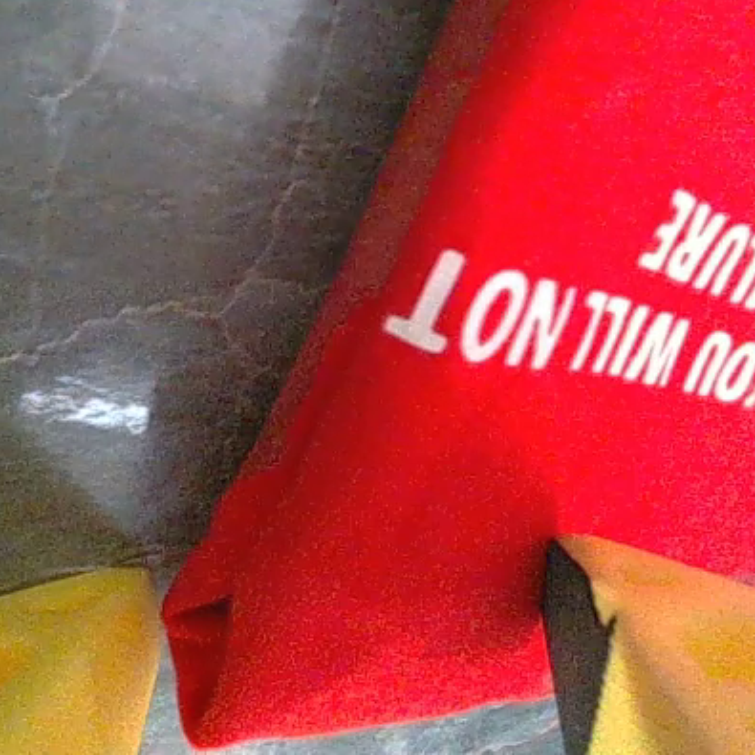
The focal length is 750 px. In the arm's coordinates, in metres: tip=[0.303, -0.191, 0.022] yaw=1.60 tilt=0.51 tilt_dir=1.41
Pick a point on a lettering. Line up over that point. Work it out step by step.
Lettering: pixel (541, 339)
Going straight down, the gripper lands at: (348, 576)
Gap right in the image ≈ 0.022 m
Gap up in the image ≈ 0.031 m
Image right, in the arm's axes = (cos(yaw), sin(yaw)) = (cos(1.60), sin(1.60)) = (-0.029, 1.000)
Image up, in the arm's axes = (-sin(yaw), cos(yaw)) = (-1.000, -0.029)
Move = gap right * image right + gap up * image up = 0.022 * (-0.029, 1.000) + 0.031 * (-1.000, -0.029) = (-0.032, 0.021) m
Goal = tip + move = (0.303, -0.191) + (-0.032, 0.021) = (0.271, -0.170) m
Distance to move = sqrt((-0.032)^2 + 0.021^2) = 0.038 m
Lined up to begin with (within 0.02 m)? 0.038 >= 0.02, so no
